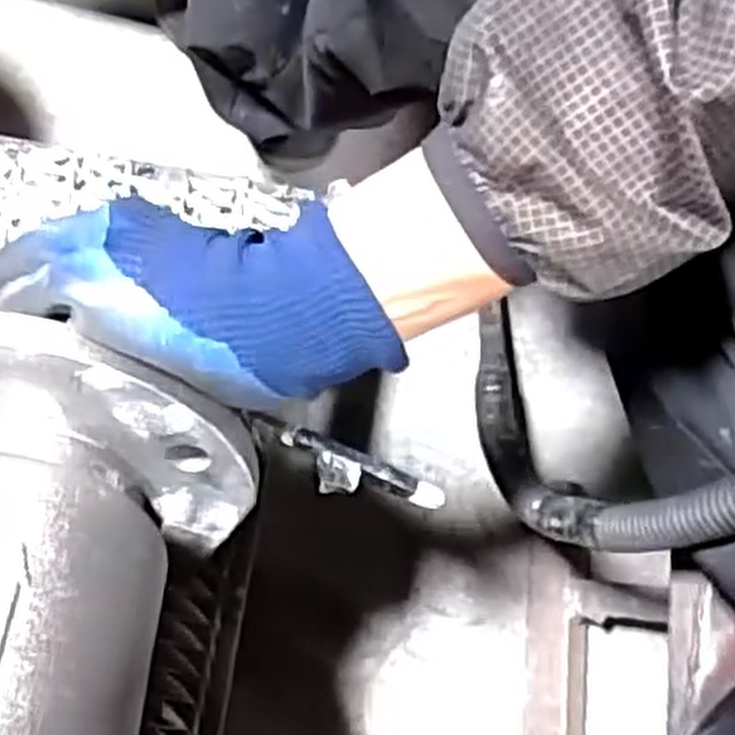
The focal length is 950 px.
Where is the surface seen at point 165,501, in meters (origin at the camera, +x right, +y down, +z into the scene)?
(-0.082, 0.054, 0.379)

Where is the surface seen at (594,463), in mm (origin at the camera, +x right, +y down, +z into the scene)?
(159, 68, 725)

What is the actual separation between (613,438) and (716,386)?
0.331 m

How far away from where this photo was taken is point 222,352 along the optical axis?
30.5cm

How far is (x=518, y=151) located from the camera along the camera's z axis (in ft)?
0.903

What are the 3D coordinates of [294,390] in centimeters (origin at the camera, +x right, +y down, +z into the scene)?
(-2.6, 0.7, 32.1)

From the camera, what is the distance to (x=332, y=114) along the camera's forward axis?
1.773 ft

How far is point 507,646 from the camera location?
678 millimetres

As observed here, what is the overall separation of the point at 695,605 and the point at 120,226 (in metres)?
0.315

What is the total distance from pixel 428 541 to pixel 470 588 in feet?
0.138

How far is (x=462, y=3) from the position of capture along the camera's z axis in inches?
14.53

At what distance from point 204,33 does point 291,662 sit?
40.9 centimetres

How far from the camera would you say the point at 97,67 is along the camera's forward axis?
0.747 metres

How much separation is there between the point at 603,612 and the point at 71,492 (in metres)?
0.429

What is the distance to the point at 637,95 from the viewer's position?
0.281 meters

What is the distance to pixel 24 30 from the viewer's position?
2.444ft

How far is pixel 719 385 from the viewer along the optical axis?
0.395 m
